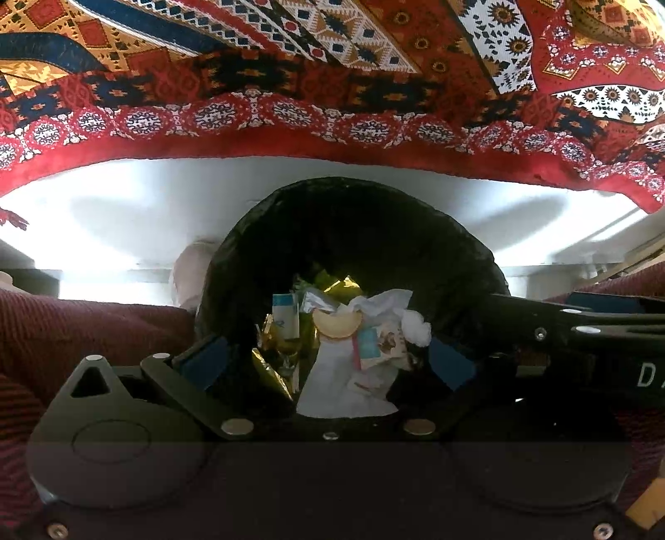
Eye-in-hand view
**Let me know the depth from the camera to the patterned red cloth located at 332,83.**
16.2 centimeters.

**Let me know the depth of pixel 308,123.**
19.6 centimeters.

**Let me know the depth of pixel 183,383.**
7.3 centimeters.

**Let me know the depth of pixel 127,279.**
55.7 centimeters.

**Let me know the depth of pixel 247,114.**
18.6 centimeters.

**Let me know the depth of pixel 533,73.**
14.7 centimeters.

